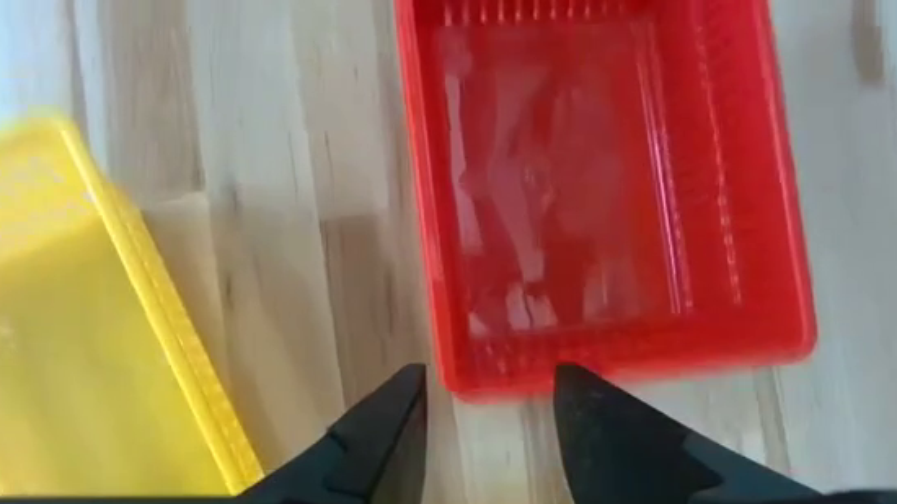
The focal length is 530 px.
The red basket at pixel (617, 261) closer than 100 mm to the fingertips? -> No
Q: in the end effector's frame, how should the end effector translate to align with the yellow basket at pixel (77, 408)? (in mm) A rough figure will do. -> 159 mm to the left and 58 mm down
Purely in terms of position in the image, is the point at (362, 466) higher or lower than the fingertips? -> Lower
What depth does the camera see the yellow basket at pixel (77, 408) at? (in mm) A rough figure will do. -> 210 mm
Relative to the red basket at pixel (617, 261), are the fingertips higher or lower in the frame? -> Lower
